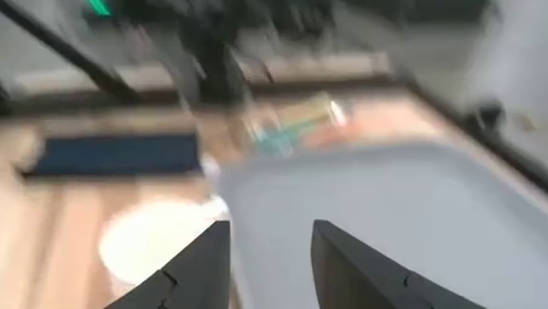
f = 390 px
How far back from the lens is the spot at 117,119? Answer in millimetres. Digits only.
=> 604
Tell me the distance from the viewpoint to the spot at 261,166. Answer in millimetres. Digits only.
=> 519
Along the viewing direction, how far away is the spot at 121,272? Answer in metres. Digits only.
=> 0.256
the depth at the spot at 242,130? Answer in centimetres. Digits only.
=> 59.5
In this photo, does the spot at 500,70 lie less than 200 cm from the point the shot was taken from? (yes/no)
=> No.
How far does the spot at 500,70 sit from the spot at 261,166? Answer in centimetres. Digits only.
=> 328.2
